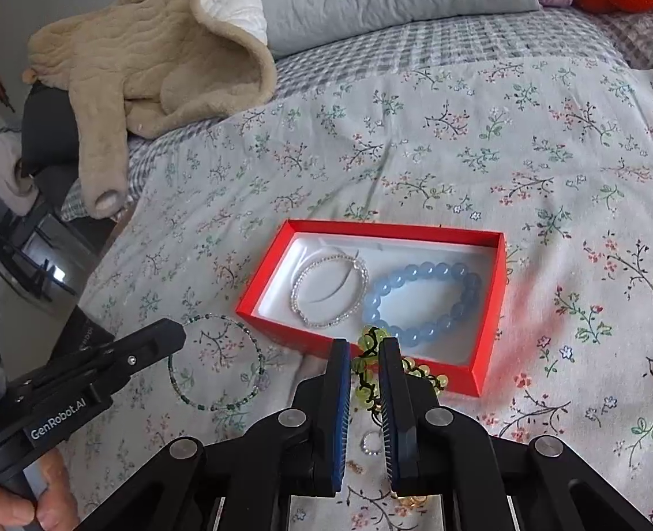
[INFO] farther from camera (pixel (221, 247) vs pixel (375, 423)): pixel (221, 247)
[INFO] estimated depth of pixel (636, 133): 24.9 cm
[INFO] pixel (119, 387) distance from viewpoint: 15.1 cm
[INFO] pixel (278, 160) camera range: 50.0 cm
